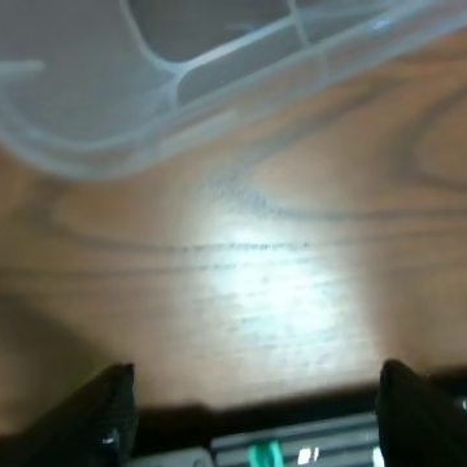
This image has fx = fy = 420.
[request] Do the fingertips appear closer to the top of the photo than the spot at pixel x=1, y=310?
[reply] No.
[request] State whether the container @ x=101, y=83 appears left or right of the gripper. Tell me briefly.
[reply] Left.
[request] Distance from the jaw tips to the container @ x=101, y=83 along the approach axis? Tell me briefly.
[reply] About 15.4 cm.
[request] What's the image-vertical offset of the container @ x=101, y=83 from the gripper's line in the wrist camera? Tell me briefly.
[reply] 4.7 cm up in the wrist view.
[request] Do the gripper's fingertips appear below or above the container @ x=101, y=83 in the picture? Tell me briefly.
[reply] In the picture, the gripper's fingertips are below the container @ x=101, y=83.
